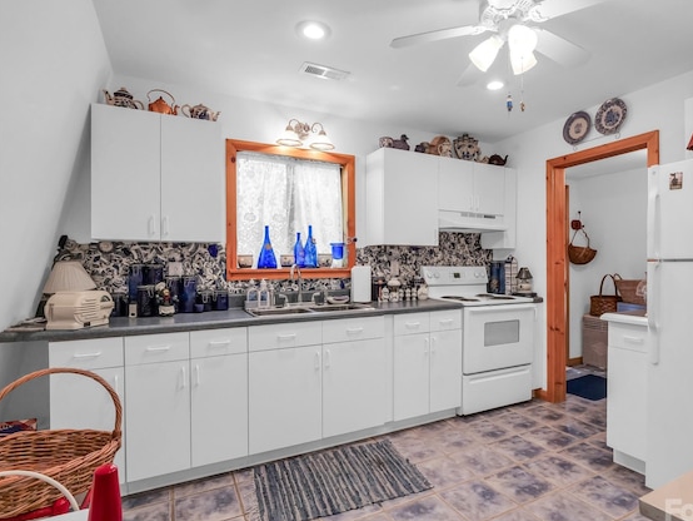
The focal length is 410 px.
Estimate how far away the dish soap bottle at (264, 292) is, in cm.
306.4
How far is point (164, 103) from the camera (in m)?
2.594
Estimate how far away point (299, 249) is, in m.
3.307
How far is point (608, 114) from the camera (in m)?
3.174
